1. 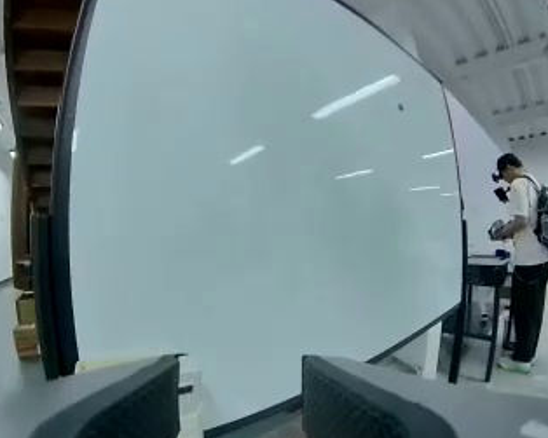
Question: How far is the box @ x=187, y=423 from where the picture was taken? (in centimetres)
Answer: about 19.7 cm

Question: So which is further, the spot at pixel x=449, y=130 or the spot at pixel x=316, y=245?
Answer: the spot at pixel x=449, y=130

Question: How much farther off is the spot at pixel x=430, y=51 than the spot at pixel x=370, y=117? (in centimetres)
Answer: about 156.9 cm

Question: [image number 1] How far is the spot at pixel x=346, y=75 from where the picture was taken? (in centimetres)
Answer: about 54.8 cm

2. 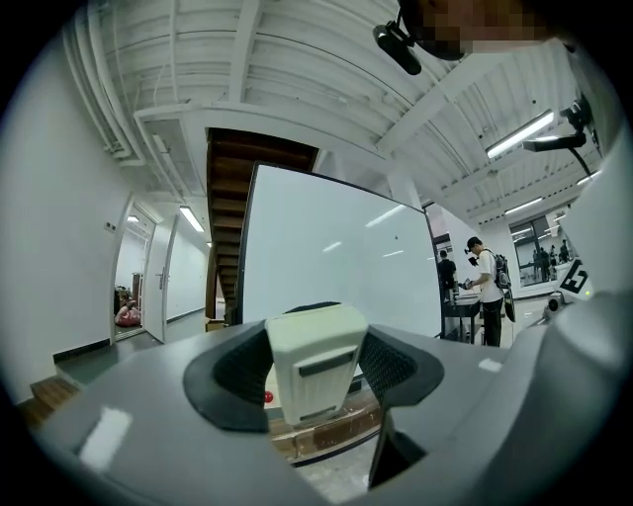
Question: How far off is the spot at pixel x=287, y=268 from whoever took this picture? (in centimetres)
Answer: about 50.1 cm

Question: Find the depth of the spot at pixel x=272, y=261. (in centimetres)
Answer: about 48.7 cm

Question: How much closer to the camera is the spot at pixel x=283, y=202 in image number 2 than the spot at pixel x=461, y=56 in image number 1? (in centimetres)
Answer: 179.2 cm

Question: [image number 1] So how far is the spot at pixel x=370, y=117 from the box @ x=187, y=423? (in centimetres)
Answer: about 65.1 cm

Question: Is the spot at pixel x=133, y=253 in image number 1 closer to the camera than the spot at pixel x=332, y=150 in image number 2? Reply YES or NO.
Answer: YES

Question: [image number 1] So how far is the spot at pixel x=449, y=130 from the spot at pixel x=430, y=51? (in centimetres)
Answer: about 194.9 cm

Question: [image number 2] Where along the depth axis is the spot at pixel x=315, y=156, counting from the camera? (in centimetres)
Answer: about 166.5 cm

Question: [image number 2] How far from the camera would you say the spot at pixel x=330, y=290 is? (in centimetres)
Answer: about 54.2 cm

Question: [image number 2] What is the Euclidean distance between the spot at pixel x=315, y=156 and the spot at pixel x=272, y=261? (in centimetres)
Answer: about 168.3 cm

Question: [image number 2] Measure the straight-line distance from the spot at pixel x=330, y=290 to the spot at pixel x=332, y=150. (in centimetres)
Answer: about 159.7 cm

